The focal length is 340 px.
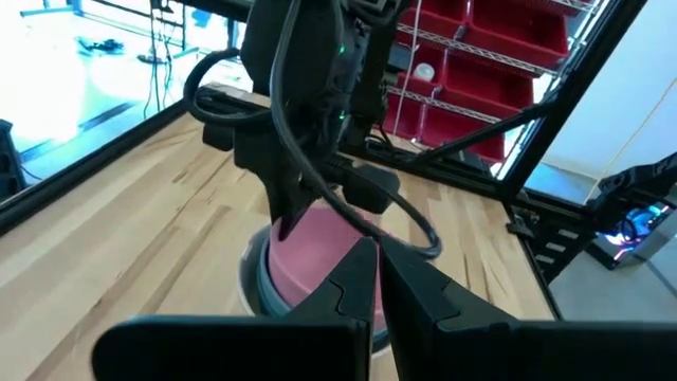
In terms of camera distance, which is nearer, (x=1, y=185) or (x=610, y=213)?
(x=610, y=213)

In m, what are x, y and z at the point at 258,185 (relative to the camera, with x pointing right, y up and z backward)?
(-0.142, 0.014, -0.587)

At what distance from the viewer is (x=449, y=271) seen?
0.544 m

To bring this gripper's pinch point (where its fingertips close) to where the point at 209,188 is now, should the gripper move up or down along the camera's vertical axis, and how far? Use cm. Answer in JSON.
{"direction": "up", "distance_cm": 2.7}

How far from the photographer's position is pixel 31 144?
5.981 ft

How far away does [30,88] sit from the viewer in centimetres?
223.5

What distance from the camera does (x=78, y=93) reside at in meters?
2.358

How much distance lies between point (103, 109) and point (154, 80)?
2.132 feet

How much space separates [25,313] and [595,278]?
2.795 meters

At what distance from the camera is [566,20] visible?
1967mm

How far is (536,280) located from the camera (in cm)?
58.6

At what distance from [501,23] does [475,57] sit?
8.99 inches

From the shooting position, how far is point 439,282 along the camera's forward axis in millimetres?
73

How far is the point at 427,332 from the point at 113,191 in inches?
21.48

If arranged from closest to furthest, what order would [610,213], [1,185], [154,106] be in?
[610,213]
[1,185]
[154,106]

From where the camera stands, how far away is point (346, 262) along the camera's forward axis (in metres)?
0.084

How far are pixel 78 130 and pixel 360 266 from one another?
8.369 feet

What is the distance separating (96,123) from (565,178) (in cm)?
371.8

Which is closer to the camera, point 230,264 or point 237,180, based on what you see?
point 230,264

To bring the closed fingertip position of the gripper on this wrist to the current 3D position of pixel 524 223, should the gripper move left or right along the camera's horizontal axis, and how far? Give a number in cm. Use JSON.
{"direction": "right", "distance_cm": 37.6}

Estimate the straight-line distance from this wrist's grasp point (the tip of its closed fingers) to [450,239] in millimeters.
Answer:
542

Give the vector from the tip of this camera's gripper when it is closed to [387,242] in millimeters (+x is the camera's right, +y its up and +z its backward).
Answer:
(3, 5, 11)

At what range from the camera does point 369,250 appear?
0.093m

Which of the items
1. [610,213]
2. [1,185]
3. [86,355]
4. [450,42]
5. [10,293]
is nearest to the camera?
[86,355]

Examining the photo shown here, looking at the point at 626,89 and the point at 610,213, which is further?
the point at 626,89

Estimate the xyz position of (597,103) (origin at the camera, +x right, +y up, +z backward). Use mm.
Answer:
(2008, 714, -2662)

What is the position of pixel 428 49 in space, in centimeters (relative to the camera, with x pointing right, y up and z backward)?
(53.1, 88.1, -207.5)
